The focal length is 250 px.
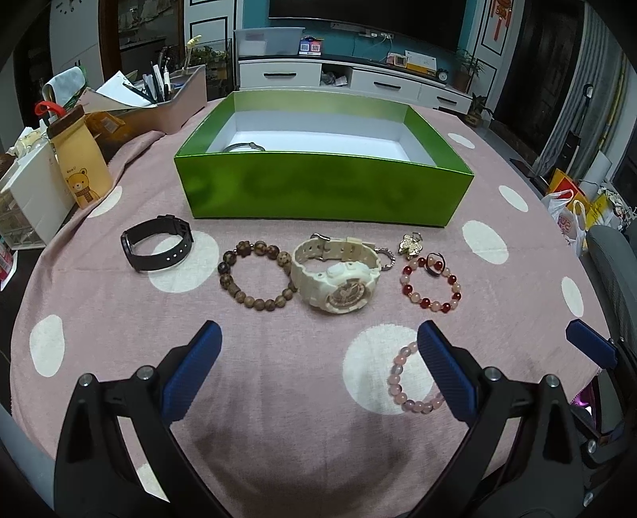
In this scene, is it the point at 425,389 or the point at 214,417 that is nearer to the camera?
the point at 214,417

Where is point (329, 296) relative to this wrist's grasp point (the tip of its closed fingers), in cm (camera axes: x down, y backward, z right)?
(-0.6, -2.7, 0.7)

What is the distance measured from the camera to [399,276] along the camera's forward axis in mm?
206

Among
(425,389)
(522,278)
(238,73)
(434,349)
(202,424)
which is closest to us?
(434,349)

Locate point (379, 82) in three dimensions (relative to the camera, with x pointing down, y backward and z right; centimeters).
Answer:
(-132.7, -153.9, 47.8)

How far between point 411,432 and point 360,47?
2350mm

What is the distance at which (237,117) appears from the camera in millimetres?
324

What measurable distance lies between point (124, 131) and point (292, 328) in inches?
17.22

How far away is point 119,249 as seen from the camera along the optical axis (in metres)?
0.192

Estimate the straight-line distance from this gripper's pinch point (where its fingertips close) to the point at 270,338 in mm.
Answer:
53

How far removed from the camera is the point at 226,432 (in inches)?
4.61

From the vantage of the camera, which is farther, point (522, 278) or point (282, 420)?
point (522, 278)

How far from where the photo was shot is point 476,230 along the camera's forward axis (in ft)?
0.841

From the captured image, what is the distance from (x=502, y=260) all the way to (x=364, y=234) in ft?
0.578

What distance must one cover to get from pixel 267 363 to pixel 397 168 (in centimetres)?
18.1

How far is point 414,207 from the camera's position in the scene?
0.739 feet

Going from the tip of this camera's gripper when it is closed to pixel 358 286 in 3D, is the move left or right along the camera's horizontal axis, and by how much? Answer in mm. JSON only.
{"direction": "right", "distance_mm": 28}

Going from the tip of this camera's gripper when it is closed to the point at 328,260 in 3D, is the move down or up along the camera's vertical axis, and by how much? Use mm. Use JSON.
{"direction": "up", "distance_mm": 28}

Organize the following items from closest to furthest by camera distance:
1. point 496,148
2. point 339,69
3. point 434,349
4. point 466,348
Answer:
point 434,349 < point 466,348 < point 339,69 < point 496,148

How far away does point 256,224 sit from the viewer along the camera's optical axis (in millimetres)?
228

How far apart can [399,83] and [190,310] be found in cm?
209.9

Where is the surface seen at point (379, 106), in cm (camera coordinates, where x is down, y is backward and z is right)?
(-22.4, -32.1, 9.4)

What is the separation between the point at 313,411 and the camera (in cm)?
13.4

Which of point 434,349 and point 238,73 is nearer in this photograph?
point 434,349

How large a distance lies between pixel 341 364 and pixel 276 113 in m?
0.346

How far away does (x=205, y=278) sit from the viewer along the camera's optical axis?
18.7 centimetres

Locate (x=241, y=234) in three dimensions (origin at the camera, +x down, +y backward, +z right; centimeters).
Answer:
(-1.7, -21.9, -7.2)
